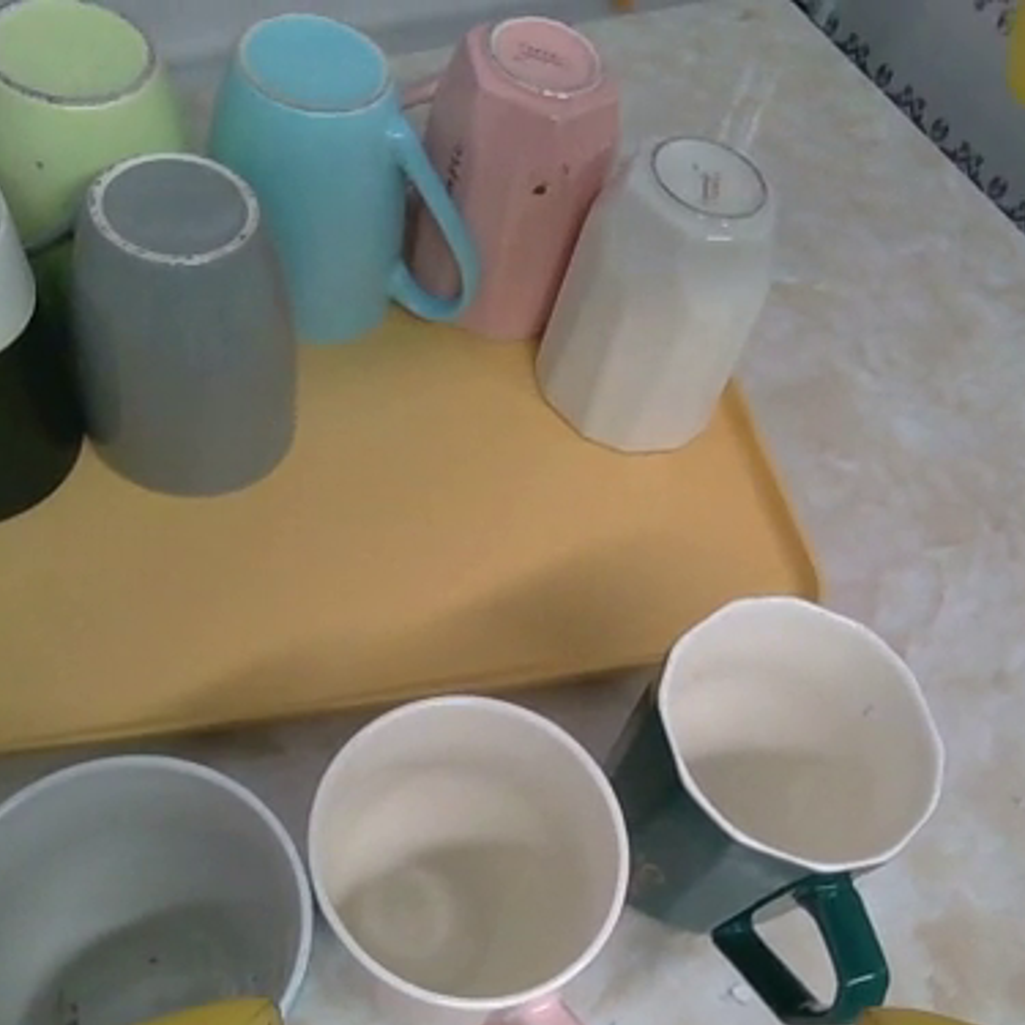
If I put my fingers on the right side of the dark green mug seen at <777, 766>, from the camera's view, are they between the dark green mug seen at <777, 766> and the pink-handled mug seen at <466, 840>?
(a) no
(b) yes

a

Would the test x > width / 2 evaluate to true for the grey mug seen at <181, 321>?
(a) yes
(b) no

b

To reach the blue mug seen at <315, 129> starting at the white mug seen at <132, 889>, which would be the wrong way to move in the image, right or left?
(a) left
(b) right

a

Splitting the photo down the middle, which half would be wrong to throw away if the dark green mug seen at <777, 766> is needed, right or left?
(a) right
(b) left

a

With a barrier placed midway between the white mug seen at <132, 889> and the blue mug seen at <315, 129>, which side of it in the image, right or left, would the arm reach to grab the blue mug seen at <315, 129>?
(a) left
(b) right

b

